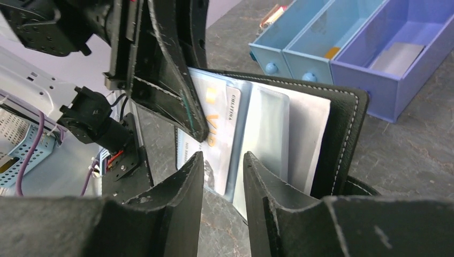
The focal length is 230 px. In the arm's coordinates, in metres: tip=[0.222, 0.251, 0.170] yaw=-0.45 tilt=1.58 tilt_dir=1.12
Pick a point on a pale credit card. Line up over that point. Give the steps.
Pale credit card: at (214, 134)
Going straight down, the gripper lands at: (237, 169)
Gap right in the picture ≈ -0.010 m
Gap up in the picture ≈ 0.025 m
Picture right, in the arm's axes = (cos(yaw), sin(yaw)) = (cos(-0.45), sin(-0.45)) = (0.900, -0.435)
Picture up, in the arm's axes = (-sin(yaw), cos(yaw)) = (0.435, 0.900)
Move = gap right × picture right + gap up × picture up = -0.010 × (0.900, -0.435) + 0.025 × (0.435, 0.900) = (0.002, 0.027) m
New position = tip + move = (0.222, 0.251) + (0.002, 0.027) = (0.224, 0.278) m
Distance to move = √(0.002² + 0.027²) = 0.027 m
Lined up before the move (within 0.02 m)? 0.027 ≥ 0.02, so no
